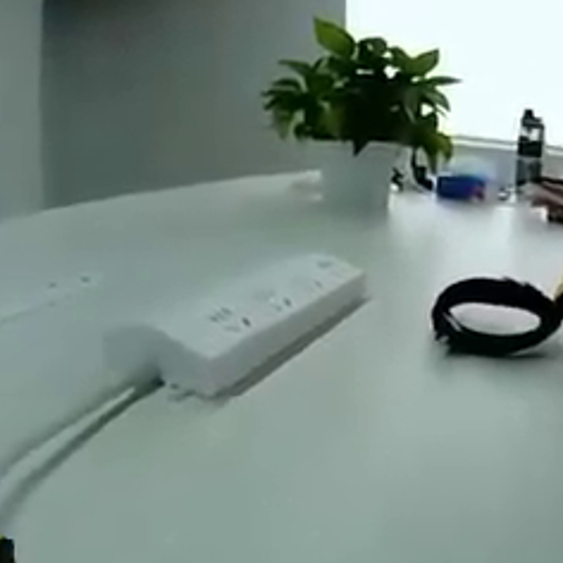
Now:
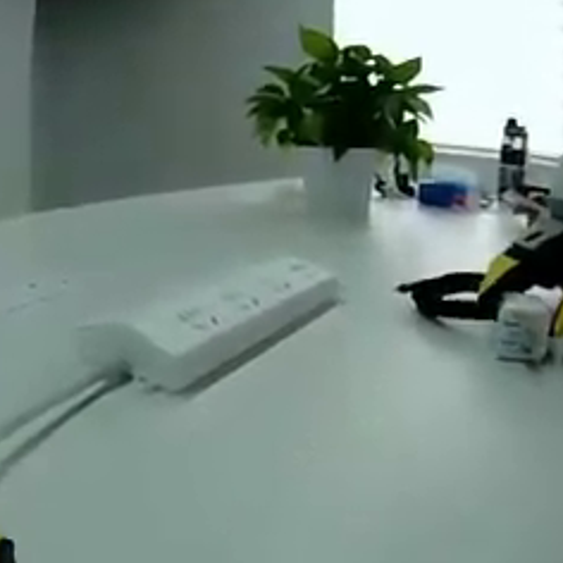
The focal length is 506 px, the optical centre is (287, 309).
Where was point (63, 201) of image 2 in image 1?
[76, 197]
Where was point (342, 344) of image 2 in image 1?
[374, 344]
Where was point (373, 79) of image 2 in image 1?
[390, 72]
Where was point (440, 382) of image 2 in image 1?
[476, 383]
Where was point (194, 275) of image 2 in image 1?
[217, 273]
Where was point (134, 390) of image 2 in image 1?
[166, 396]
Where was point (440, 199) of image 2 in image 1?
[459, 192]
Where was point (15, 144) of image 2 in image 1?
[27, 141]
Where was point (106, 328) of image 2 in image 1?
[133, 330]
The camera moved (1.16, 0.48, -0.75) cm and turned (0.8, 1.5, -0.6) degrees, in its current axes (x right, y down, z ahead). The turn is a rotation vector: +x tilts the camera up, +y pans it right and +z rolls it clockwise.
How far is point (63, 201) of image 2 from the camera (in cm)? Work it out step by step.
Match in image 1: (76, 197)
Lens distortion: too large to triangulate
Depth ≈ 327.1 cm
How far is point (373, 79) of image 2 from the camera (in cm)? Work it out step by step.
Match in image 1: (390, 72)
Lens distortion: too large to triangulate
Depth ≈ 90.8 cm
